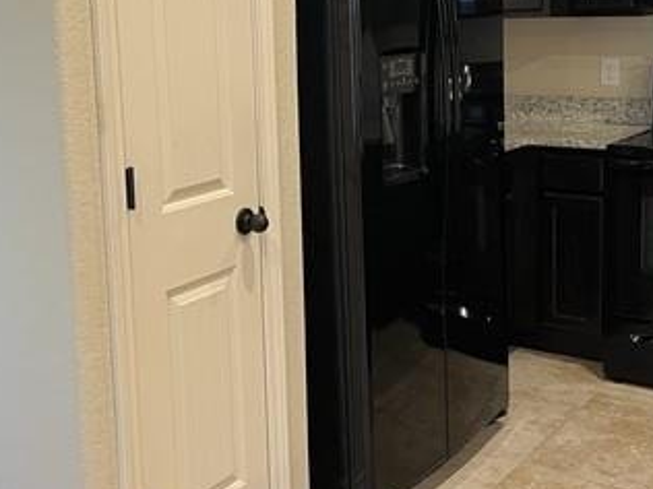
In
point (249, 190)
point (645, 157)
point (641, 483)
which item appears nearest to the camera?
point (249, 190)

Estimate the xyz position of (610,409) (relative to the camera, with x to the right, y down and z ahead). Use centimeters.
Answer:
(103, 59, 374)

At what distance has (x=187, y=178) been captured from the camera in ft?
7.47

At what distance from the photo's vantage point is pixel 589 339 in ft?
13.5

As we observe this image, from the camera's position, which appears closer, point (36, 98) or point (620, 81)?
point (36, 98)

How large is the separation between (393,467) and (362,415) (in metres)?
0.22

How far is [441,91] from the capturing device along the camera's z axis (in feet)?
9.55

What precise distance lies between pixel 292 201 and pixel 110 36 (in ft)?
2.52

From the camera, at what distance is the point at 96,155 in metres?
2.04

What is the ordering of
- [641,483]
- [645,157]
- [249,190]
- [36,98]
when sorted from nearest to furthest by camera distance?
[36,98], [249,190], [641,483], [645,157]

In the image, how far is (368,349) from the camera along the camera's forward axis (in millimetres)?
2790

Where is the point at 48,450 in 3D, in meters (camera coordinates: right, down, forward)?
(-0.60, 0.44, 2.18)

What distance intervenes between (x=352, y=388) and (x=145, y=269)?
843 millimetres

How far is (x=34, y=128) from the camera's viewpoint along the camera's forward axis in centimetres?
201

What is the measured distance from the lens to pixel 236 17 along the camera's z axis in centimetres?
235

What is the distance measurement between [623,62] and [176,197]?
2784mm

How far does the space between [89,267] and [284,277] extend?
2.23 feet

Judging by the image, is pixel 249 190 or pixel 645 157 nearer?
pixel 249 190

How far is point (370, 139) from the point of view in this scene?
2.68 m

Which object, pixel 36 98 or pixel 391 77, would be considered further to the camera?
pixel 391 77

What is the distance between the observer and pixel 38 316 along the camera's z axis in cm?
212

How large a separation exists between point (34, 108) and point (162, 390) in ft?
2.35

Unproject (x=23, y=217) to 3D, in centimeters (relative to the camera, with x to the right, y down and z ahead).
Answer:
(-64, -6, 209)
